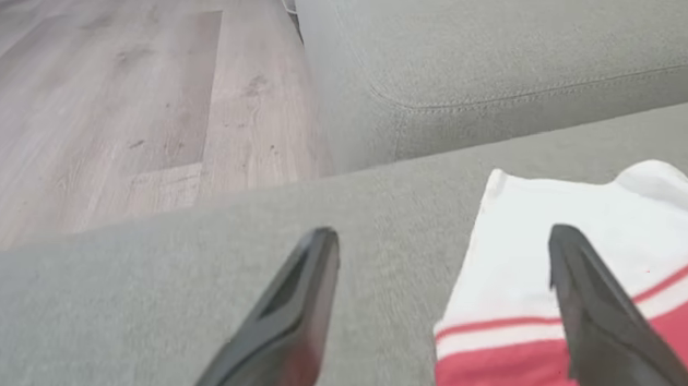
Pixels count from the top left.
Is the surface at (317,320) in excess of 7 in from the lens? No.
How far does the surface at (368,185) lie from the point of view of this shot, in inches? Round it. 13 in.
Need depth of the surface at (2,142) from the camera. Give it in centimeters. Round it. 138 cm.
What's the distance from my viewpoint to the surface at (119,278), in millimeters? 277 mm.
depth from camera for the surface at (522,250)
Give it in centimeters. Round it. 22 cm.
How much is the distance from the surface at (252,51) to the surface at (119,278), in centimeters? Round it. 150 cm.
